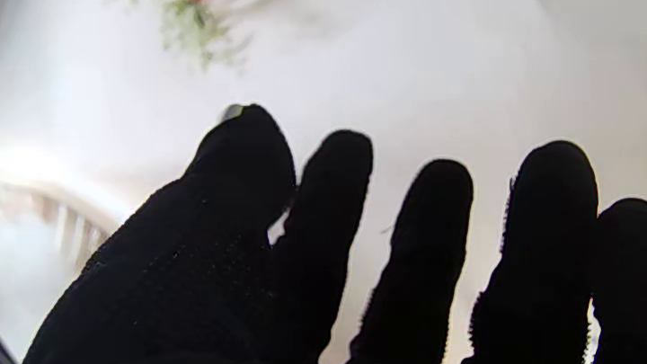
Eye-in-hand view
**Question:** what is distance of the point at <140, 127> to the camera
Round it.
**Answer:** about 87 centimetres

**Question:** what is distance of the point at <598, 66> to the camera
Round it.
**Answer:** about 43 centimetres

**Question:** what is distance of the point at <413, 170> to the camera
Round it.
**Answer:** about 56 centimetres

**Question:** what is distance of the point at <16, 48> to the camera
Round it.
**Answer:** about 99 centimetres

